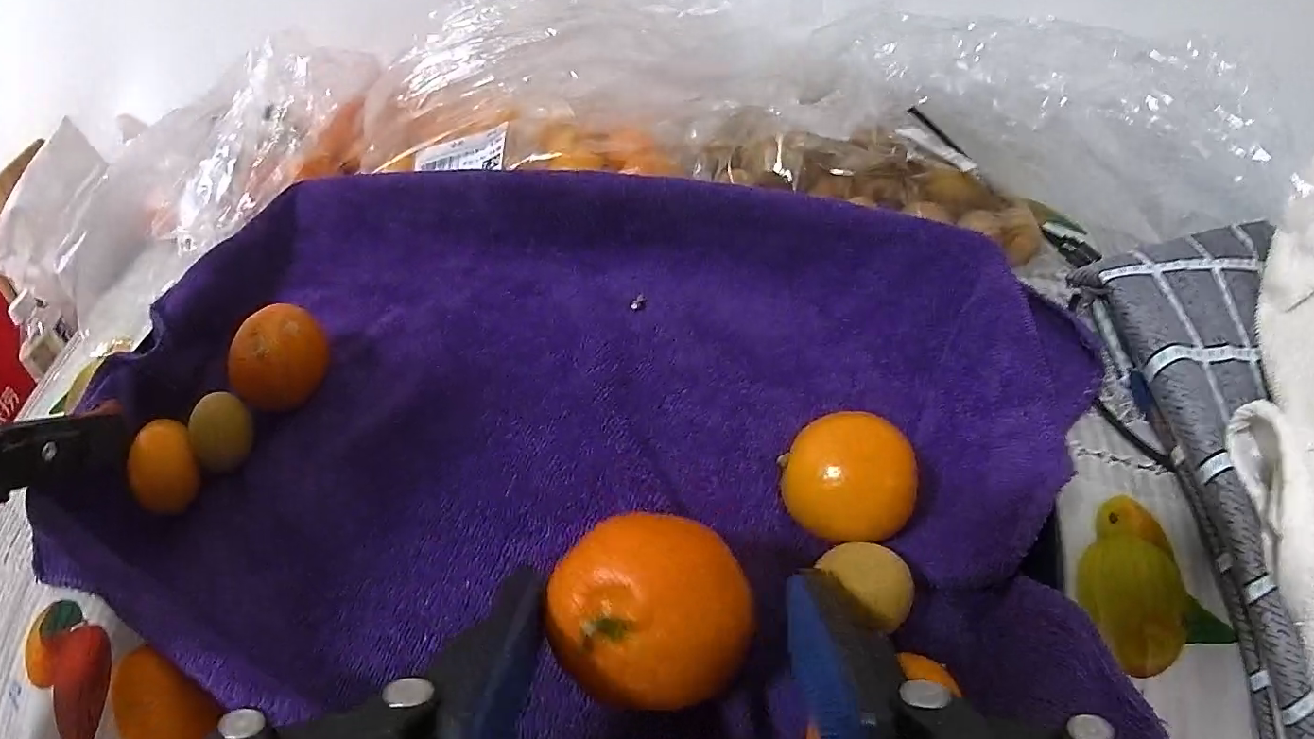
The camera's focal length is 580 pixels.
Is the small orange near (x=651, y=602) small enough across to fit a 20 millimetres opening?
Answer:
nope
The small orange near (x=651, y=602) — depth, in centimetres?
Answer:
I'd estimate 9.1 centimetres.
